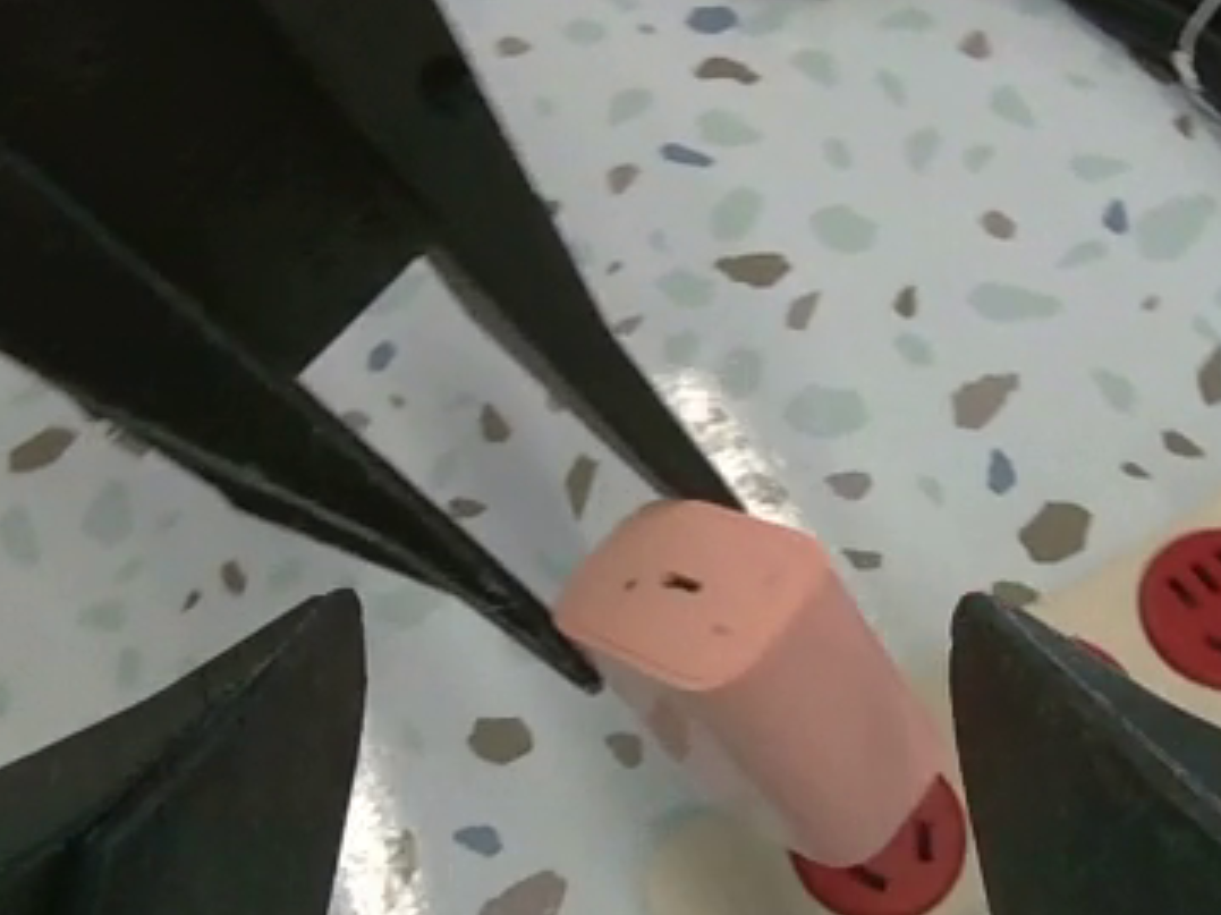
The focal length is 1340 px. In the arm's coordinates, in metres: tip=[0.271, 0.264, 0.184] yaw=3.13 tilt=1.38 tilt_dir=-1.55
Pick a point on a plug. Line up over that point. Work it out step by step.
Plug: at (770, 685)
Going straight down, the gripper lands at: (684, 700)
Offset right in the image ≈ 0.012 m
Offset up in the image ≈ 0.001 m
Image right, in the arm's axes = (cos(yaw), sin(yaw)) = (cos(3.13), sin(3.13)) = (-1.000, 0.012)
Image up, in the arm's axes = (-sin(yaw), cos(yaw)) = (-0.012, -1.000)
Move = offset right × image right + offset up × image up = 0.012 × (-1.000, 0.012) + 0.001 × (-0.012, -1.000) = (-0.012, -0.001) m
Goal = tip + move = (0.271, 0.264) + (-0.012, -0.001) = (0.259, 0.263) m
Length of the move = √((-0.012)² + (-0.001)²) = 0.012 m
Lined up before moving (within 0.02 m)? 0.012 < 0.02, so yes
